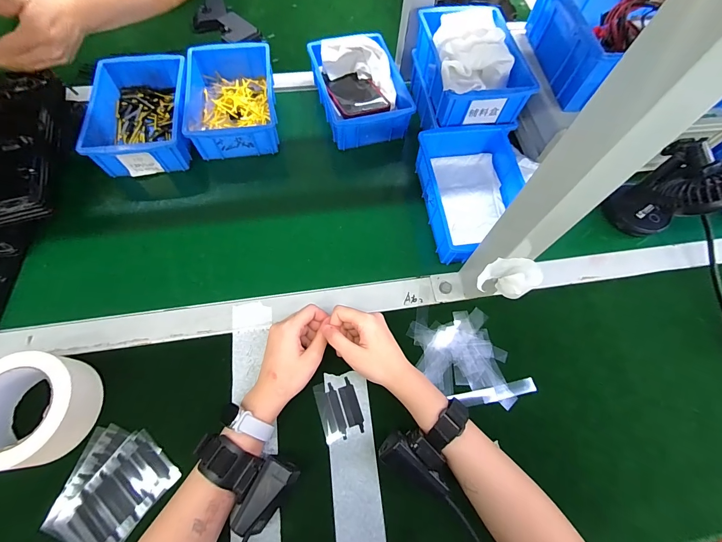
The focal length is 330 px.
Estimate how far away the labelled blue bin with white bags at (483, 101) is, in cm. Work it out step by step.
Edge pixels: (413, 65), (529, 65)
True size ≈ 17.9 cm
Size in the image = 529 − 413 = 116 px
Depth = focal length × true size / size in the image = 330 × 17.9 / 116 = 50.9 cm
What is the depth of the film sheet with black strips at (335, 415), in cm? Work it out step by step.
Edge pixels: (328, 382), (344, 439)
True size ≈ 7.0 cm
Size in the image = √((344 − 328)² + (439 − 382)²) = 59 px
Depth = focal length × true size / size in the image = 330 × 7.0 / 59 = 39.2 cm
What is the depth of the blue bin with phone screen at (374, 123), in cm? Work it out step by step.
Edge pixels: (326, 38), (359, 147)
True size ≈ 19.5 cm
Size in the image = √((359 − 326)² + (147 − 38)²) = 114 px
Depth = focal length × true size / size in the image = 330 × 19.5 / 114 = 56.4 cm
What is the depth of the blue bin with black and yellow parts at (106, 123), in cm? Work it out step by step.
Edge pixels: (132, 56), (133, 177)
True size ≈ 19.2 cm
Size in the image = √((133 − 132)² + (177 − 56)²) = 121 px
Depth = focal length × true size / size in the image = 330 × 19.2 / 121 = 52.4 cm
